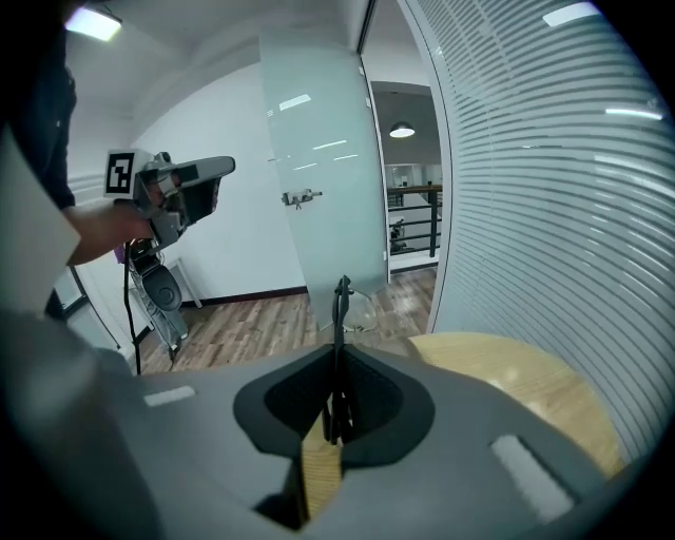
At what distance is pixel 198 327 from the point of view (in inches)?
55.70

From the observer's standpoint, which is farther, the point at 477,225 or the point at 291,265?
the point at 291,265

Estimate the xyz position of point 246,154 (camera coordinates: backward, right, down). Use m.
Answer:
(-1.166, -0.868, -1.050)

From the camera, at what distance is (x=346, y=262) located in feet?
4.23

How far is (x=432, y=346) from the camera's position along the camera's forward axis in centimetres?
25.0

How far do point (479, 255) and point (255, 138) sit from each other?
5.921ft

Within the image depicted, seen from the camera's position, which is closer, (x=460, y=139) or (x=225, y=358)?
(x=460, y=139)

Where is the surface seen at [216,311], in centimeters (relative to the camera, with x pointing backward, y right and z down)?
(-167.3, -155.1, 55.8)

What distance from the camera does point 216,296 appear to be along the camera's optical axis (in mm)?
1795

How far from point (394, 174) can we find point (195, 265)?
2855 millimetres

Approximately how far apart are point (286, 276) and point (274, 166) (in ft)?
3.79

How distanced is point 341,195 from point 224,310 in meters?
1.89

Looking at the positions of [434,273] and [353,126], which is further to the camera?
[434,273]

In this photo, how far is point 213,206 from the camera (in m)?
0.20

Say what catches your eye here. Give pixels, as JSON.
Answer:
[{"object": "glasses", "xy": [361, 329]}]

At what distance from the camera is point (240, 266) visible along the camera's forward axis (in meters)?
1.66

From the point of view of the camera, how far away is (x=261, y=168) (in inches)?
49.04

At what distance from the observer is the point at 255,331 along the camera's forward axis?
1.36 m
